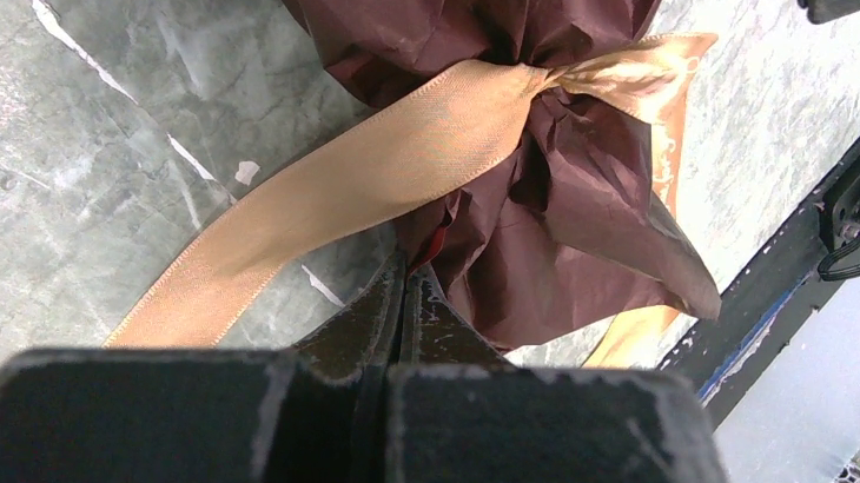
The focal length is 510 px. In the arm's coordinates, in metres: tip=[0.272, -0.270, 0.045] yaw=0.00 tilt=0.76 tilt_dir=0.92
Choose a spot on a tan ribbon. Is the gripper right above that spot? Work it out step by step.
Tan ribbon: pixel (405, 151)
Going straight down, the gripper lands at: (365, 230)
Offset right in the picture ≈ -0.007 m, after correcting for the viewing angle (in raw pixels, the point is right of the landing spot)
Offset up in the picture ≈ 0.037 m
Picture right, in the arm's axes = (cos(yaw), sin(yaw)) = (cos(0.00), sin(0.00)) = (1.000, 0.000)
Picture up, in the arm's axes = (-sin(yaw), cos(yaw)) = (0.000, 1.000)
Move = offset right * picture right + offset up * picture up = -0.007 * (1.000, 0.000) + 0.037 * (0.000, 1.000) = (-0.007, 0.037) m
Target = tip + move = (0.272, -0.270) + (-0.007, 0.037) = (0.265, -0.233) m
Distance to move = sqrt((-0.007)^2 + 0.037^2) = 0.038 m
Lined up (within 0.02 m)? 0.038 >= 0.02, so no
